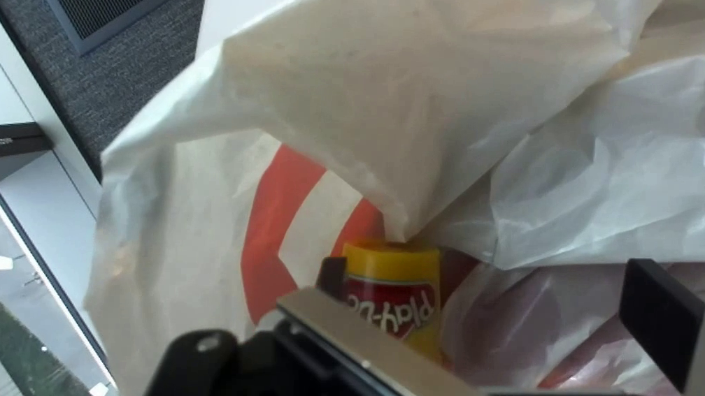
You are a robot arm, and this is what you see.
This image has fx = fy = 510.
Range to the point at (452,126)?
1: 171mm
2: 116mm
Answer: 1
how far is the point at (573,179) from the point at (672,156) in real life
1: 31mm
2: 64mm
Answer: 1
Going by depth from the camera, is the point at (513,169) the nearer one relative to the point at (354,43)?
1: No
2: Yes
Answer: 1
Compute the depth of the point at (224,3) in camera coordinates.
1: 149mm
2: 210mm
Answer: 2
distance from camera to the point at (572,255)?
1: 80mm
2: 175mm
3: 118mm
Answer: 2
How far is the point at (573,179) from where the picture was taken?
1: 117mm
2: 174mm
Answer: 2
